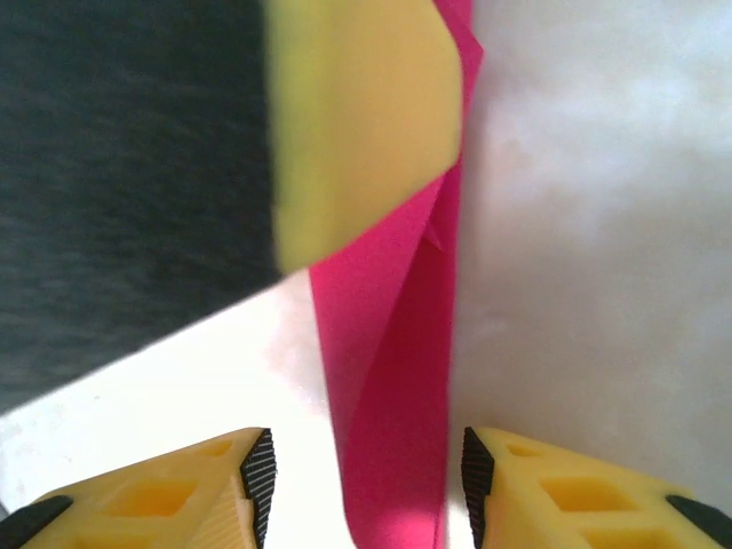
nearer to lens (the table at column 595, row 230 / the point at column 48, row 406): The table at column 595, row 230.
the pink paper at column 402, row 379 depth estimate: 0.10 metres.
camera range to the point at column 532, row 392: 0.09 metres.
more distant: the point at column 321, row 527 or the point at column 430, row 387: The point at column 321, row 527.
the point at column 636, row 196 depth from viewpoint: 0.08 metres.
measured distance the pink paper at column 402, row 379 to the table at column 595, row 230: 0.05 metres.
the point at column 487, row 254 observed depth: 0.09 metres.
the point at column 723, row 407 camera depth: 0.08 metres.
